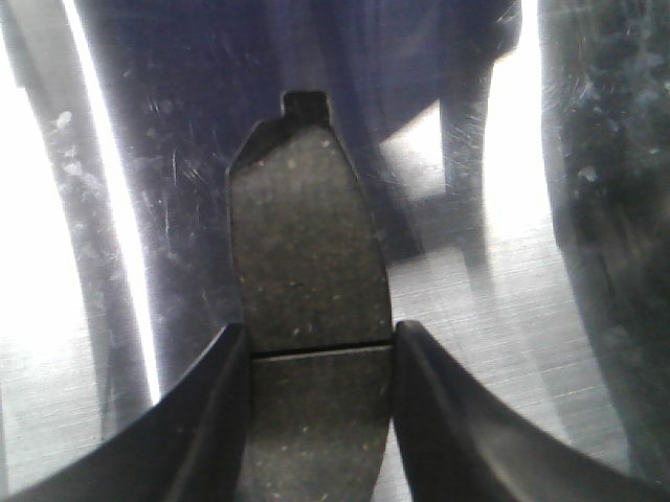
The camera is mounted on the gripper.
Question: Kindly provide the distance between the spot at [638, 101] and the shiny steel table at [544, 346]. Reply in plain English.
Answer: They're about 17.0 centimeters apart.

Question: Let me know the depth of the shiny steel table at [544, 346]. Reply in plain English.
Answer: The shiny steel table at [544, 346] sits about 28.4 centimeters away.

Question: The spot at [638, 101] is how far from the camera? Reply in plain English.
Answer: Estimated at 32.7 centimeters.

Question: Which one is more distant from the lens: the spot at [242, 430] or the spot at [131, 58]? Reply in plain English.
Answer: Looks like the spot at [131, 58].

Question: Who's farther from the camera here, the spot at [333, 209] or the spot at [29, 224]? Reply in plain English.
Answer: The spot at [29, 224] is the farther one.

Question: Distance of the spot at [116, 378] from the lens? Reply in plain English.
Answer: Around 26.2 centimeters.

